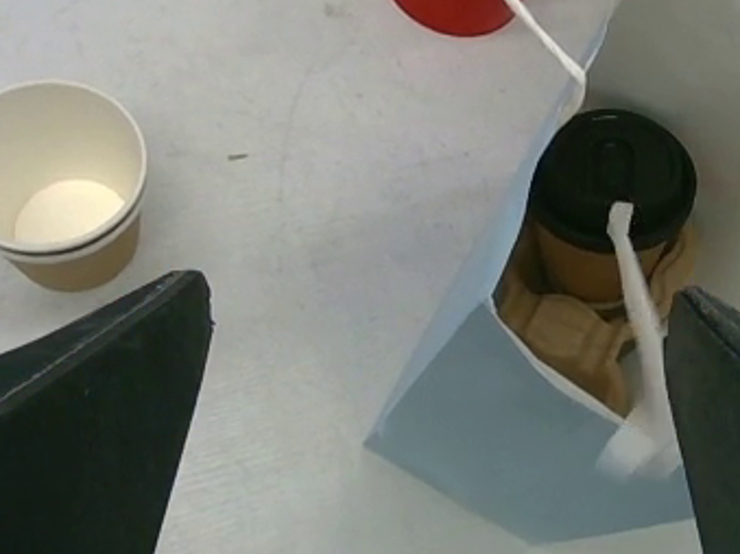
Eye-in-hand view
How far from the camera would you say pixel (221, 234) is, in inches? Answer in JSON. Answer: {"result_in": 20}
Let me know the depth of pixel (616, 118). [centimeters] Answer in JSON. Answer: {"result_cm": 44}
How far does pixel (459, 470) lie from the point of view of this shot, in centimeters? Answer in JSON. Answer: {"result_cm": 42}
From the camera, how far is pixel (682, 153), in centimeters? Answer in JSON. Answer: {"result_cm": 43}
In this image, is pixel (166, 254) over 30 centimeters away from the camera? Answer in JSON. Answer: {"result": true}
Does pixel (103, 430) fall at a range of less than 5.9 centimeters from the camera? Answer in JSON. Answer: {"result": false}
